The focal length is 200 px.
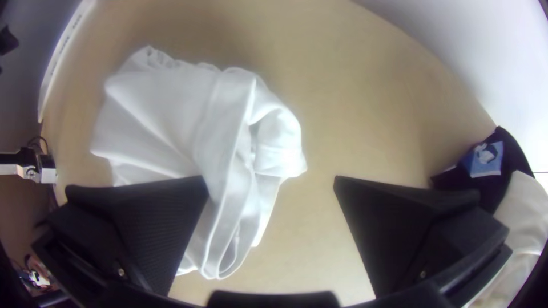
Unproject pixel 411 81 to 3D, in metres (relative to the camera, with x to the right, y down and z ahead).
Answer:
(0.173, -0.063, 0.197)

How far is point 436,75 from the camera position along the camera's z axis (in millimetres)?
193

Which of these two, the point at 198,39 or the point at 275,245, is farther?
the point at 198,39

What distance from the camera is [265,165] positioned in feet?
0.44

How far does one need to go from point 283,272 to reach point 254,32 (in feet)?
0.98

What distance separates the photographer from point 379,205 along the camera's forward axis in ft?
0.21

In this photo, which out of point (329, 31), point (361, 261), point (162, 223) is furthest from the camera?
point (329, 31)

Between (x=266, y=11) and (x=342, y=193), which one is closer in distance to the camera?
(x=342, y=193)

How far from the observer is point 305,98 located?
0.691 feet

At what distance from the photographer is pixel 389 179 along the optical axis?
188 millimetres

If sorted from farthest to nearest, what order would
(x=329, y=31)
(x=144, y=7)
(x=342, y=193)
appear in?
(x=144, y=7), (x=329, y=31), (x=342, y=193)

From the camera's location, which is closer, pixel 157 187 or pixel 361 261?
pixel 157 187

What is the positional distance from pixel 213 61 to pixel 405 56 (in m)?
0.25

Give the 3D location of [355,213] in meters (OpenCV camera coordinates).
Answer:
(0.037, 0.038, 0.079)

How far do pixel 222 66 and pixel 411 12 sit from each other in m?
0.36

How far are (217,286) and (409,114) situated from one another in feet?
1.08

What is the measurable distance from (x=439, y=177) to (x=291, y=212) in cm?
18.3

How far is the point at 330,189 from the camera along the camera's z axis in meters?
0.20

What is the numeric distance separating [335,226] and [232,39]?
0.26m

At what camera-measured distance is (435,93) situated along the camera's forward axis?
0.626 ft

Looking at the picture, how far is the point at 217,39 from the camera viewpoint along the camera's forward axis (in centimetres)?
23.5

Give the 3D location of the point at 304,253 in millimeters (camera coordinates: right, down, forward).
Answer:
(34, 139, 189)

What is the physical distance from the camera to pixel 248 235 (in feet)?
0.38
